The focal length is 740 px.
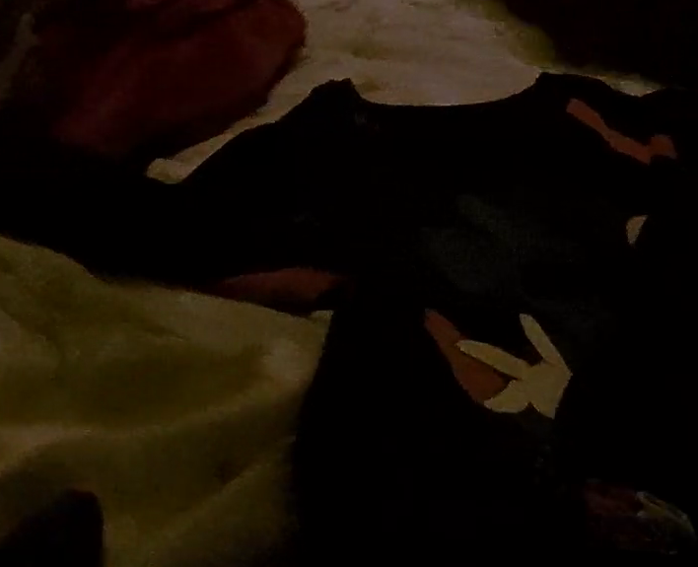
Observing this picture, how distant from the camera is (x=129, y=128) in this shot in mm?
498

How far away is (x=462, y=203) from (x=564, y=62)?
9.99 inches

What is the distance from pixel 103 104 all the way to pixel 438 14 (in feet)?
1.260

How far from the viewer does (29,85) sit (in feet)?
1.380

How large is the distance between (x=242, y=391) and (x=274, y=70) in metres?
0.424

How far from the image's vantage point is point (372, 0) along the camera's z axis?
29.33 inches

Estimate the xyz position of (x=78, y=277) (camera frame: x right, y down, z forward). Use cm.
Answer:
(-8.1, -0.3, 20.7)

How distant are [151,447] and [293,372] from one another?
8.0 cm

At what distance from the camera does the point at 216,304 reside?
0.272 metres

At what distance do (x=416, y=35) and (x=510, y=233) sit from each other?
314 mm

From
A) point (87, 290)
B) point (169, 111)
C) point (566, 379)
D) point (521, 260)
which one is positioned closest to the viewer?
point (87, 290)

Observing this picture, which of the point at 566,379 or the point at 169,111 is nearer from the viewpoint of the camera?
the point at 566,379

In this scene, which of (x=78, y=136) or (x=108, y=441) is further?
(x=78, y=136)

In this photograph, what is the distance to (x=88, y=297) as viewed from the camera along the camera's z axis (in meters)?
0.205

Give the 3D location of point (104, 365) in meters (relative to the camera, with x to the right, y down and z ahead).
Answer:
(-0.065, 0.021, 0.184)

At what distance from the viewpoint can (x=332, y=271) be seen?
1.283 feet

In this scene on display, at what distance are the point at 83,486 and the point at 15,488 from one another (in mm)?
19

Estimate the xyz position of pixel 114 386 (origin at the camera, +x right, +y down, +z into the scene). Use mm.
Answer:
(-62, 27, 183)

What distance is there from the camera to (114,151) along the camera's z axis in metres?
0.494

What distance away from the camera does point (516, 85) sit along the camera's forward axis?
59.2 cm

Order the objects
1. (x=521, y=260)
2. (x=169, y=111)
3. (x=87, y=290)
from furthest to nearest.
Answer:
(x=169, y=111) > (x=521, y=260) > (x=87, y=290)

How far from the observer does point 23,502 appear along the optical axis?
0.140 metres

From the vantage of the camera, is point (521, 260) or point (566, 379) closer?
point (566, 379)
